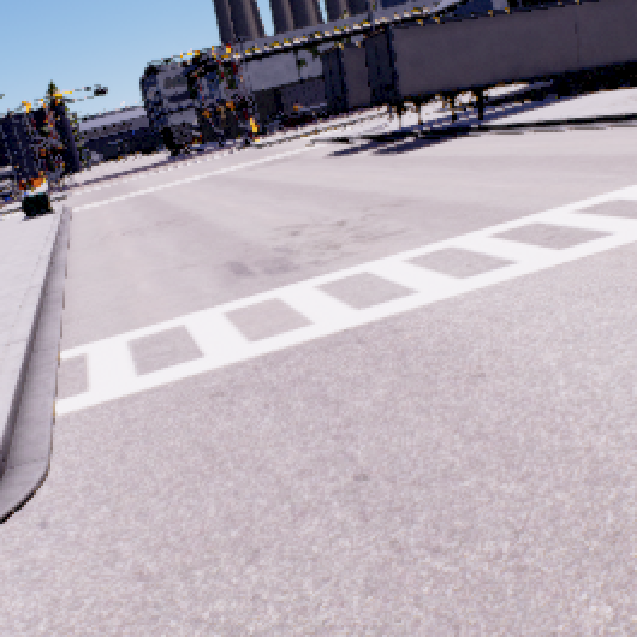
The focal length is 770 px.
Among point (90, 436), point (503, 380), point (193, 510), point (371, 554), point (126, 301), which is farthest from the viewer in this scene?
point (126, 301)

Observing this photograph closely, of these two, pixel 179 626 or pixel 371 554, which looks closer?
pixel 179 626

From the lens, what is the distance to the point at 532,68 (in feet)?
101

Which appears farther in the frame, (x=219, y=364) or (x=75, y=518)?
(x=219, y=364)

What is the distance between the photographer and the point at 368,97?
34074mm

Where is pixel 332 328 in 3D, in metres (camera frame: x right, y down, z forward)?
(0.12, 0.08, 9.16)

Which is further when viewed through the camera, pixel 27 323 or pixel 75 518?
pixel 27 323

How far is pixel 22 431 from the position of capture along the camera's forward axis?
25.4ft

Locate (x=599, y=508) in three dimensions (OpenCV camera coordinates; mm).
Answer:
(1561, 1055, 4737)

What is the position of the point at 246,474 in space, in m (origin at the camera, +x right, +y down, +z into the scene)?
(-0.58, 1.18, 5.99)

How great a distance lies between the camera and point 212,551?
5.05 metres

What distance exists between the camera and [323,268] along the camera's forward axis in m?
12.4

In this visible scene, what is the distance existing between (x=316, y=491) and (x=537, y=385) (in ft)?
6.91

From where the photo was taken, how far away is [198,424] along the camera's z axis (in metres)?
7.16

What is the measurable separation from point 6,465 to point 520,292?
18.8ft

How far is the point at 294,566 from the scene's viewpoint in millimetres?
4734

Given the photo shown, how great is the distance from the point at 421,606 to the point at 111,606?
1846mm

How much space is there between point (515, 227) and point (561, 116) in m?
13.8

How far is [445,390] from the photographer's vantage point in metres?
6.76

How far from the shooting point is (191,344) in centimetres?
976

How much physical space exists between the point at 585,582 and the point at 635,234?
708 cm

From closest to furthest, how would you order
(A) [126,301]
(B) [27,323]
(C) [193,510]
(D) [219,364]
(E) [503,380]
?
1. (C) [193,510]
2. (E) [503,380]
3. (D) [219,364]
4. (B) [27,323]
5. (A) [126,301]

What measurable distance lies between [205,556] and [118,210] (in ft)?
97.6
